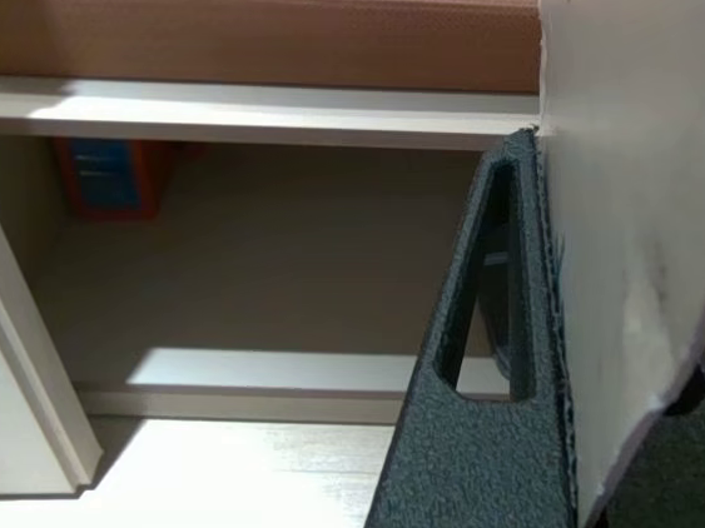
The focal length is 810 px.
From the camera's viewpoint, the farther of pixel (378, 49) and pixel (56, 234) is pixel (56, 234).
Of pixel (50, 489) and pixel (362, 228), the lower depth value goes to pixel (50, 489).
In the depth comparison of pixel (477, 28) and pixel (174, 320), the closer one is pixel (477, 28).
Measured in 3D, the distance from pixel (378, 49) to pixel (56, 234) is 59.4 cm.
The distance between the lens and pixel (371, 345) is 94.5 cm.
